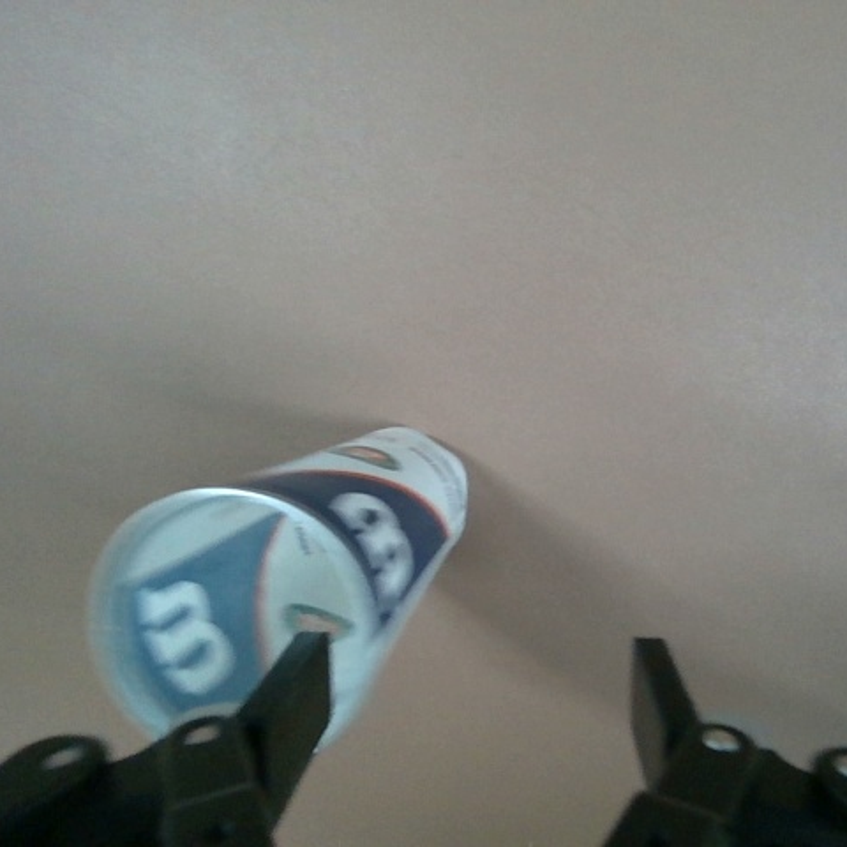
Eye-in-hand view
The whole tennis can — depth? Around 0.198 meters
Up or down in my own frame, to aim at the whole tennis can? Up
How far to the left or right of where the gripper is pointing is the whole tennis can? Left 0.045 meters
